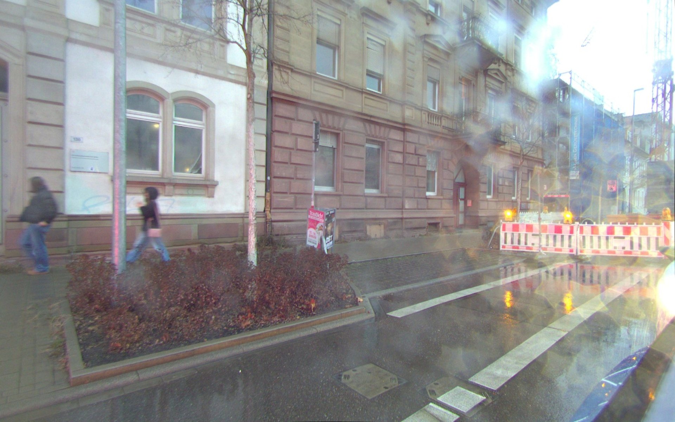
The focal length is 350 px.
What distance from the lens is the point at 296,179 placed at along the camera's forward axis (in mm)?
10593

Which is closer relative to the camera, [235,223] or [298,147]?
[235,223]

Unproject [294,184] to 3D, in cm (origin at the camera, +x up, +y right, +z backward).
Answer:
(67, -117, -1056)

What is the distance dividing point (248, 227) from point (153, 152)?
297cm

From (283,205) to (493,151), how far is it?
12.3 m

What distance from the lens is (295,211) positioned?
10.6 metres

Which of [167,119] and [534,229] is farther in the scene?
[534,229]

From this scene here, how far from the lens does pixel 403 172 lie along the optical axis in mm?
13863

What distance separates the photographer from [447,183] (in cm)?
1571

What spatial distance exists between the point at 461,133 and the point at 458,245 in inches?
237

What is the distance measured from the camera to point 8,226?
657cm

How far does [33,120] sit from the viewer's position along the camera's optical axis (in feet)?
22.2

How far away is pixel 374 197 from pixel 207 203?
6134 mm

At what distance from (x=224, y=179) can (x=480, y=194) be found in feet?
44.2

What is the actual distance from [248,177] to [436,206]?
29.1 feet

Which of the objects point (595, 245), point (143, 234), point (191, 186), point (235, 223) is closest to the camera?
point (143, 234)

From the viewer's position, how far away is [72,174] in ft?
23.7

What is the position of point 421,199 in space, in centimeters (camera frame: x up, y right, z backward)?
(32, 368, -1452)

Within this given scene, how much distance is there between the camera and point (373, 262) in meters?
8.63

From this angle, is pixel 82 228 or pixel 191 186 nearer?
pixel 82 228

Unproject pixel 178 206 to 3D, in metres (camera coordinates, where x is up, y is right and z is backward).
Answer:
(0.01, -3.80, -8.60)

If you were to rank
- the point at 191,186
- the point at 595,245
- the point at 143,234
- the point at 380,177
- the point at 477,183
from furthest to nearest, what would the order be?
the point at 477,183
the point at 380,177
the point at 595,245
the point at 191,186
the point at 143,234

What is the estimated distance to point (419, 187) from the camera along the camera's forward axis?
47.4 ft
